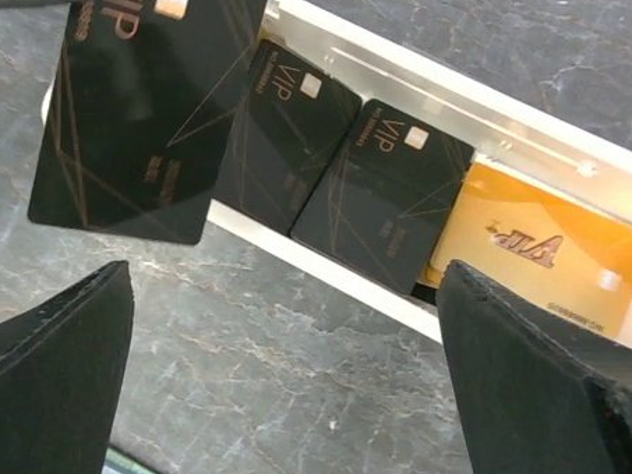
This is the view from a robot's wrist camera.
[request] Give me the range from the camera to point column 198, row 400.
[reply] approximately 0.290 meters
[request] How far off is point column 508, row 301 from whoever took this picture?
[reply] approximately 0.115 meters
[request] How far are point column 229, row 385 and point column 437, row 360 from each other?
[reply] approximately 0.099 meters
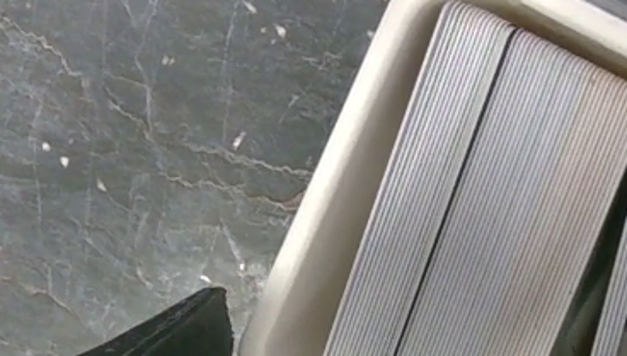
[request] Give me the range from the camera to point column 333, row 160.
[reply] approximately 0.138 meters
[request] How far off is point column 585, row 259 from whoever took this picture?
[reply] approximately 0.127 meters
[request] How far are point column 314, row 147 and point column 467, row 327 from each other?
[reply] approximately 0.082 meters
